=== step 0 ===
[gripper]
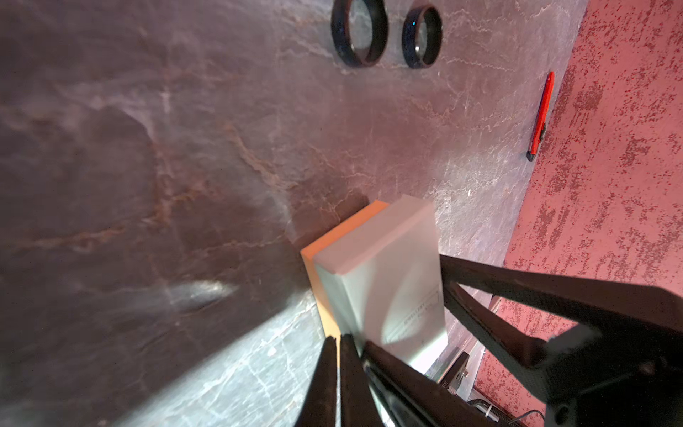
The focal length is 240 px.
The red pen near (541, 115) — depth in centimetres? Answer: around 31.0 centimetres
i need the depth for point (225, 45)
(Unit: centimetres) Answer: around 6.3 centimetres
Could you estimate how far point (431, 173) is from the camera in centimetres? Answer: around 16.1 centimetres
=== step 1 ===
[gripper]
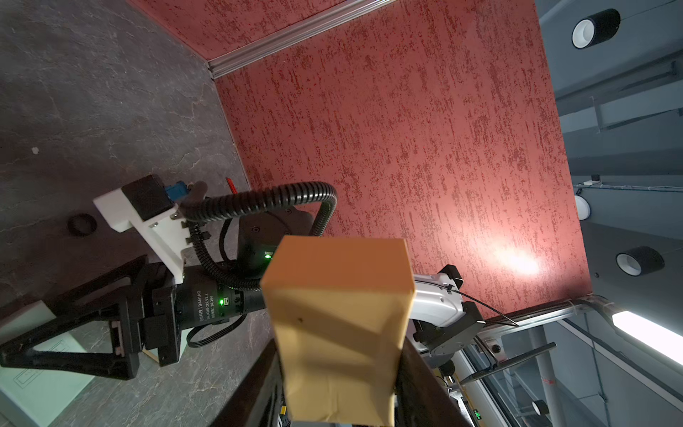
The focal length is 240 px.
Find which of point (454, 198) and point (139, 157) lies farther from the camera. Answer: point (454, 198)
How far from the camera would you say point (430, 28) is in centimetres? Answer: around 69.4 centimetres
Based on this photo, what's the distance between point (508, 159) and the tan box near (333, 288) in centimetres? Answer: around 86.4 centimetres
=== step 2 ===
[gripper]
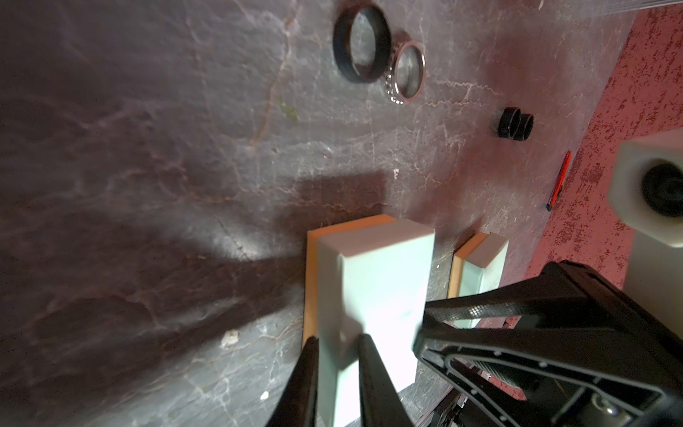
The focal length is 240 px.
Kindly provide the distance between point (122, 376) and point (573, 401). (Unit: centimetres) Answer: around 16.8 centimetres
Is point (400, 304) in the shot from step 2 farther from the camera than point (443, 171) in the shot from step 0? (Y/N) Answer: N
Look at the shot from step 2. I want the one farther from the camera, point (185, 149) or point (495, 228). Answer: point (495, 228)
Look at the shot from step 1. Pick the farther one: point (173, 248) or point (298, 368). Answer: point (173, 248)
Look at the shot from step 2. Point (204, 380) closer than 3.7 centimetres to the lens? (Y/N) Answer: N
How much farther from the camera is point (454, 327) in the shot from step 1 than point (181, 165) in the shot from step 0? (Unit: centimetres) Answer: 29.3 centimetres
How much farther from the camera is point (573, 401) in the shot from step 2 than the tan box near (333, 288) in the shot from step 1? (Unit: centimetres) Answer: 2.8 centimetres
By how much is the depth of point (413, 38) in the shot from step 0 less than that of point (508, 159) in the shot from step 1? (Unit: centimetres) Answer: 63.2 centimetres
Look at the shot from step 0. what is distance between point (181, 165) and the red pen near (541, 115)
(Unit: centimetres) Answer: around 40.6 centimetres
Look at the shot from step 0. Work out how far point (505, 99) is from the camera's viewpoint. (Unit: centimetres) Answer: around 21.9 centimetres
